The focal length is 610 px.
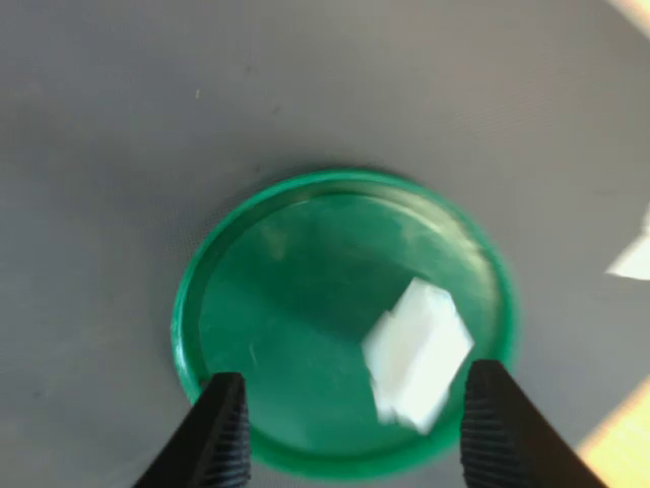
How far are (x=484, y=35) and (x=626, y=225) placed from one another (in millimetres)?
59

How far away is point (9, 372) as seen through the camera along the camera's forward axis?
0.148 metres

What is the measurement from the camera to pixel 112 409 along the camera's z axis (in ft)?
0.505

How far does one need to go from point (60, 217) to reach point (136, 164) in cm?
2.1

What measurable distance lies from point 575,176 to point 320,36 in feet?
0.225

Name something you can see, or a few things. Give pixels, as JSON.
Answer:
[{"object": "white terminal", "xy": [417, 351]}, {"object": "green lid", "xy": [295, 305]}]

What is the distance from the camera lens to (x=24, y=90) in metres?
0.128

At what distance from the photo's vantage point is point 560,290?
6.11 inches

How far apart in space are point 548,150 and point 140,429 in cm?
12.1

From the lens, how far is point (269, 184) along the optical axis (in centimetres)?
14.0

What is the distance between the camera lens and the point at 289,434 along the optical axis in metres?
0.162

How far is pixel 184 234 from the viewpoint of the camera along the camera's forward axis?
0.461ft

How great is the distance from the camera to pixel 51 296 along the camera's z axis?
142 millimetres

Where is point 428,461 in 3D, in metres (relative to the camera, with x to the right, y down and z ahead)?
(0.027, 0.057, 0.164)

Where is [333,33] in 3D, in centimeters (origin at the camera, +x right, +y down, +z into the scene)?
(0.2, -4.5, 13.1)
